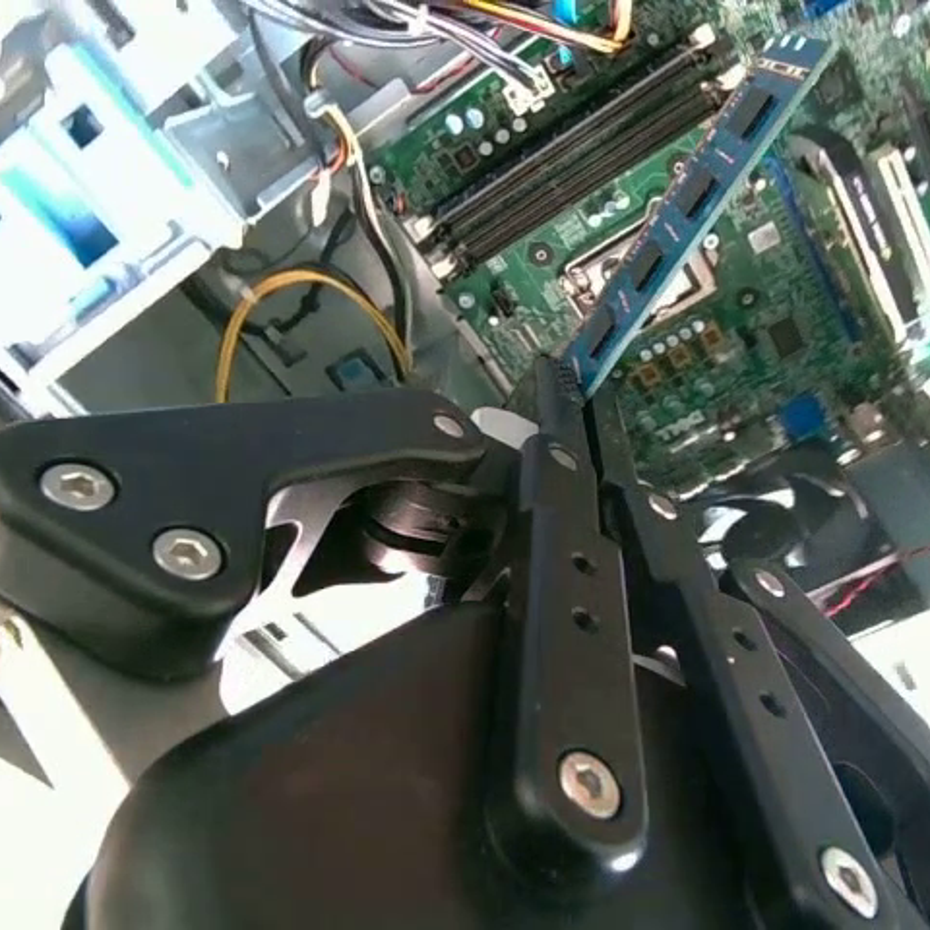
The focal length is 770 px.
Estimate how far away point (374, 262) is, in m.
0.381
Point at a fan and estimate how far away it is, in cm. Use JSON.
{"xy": [791, 512], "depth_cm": 34.2}
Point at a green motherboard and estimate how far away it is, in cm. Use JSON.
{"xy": [783, 340], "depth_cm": 39.1}
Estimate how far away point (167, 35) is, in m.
0.196
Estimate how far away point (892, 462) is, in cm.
36.7
